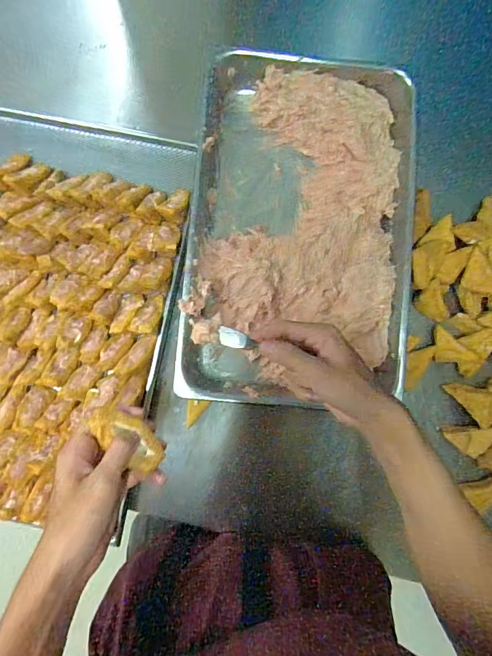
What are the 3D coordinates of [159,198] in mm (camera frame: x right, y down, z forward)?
(-136, -204, 625)

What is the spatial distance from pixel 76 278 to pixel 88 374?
0.154 m

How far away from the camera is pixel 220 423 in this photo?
24.63 inches

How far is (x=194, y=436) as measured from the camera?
2.041ft

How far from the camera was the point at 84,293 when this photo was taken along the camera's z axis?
0.601 m

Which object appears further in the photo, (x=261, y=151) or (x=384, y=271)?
(x=261, y=151)

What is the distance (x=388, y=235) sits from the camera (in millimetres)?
622

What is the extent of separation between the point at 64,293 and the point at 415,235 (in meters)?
0.537

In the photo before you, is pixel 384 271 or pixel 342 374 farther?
pixel 384 271

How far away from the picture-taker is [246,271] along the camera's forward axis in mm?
600

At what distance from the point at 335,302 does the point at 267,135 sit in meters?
0.308

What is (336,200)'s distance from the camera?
2.035 feet

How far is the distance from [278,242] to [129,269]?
23.4 centimetres

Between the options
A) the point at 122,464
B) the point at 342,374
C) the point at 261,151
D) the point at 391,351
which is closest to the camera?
the point at 122,464

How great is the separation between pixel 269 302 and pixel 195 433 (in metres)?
0.235

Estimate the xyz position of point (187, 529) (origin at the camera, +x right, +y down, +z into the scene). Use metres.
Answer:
(-0.089, 0.305, 0.599)

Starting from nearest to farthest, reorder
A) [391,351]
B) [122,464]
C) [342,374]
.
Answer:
[122,464], [342,374], [391,351]

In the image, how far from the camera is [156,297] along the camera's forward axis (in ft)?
2.041

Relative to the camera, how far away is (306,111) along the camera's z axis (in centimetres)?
62.6

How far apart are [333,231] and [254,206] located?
13.4 cm

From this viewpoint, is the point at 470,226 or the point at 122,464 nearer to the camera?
the point at 122,464

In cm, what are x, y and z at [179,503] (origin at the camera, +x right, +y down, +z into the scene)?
(-10.2, 27.1, 61.1)

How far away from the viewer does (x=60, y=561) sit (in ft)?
1.027
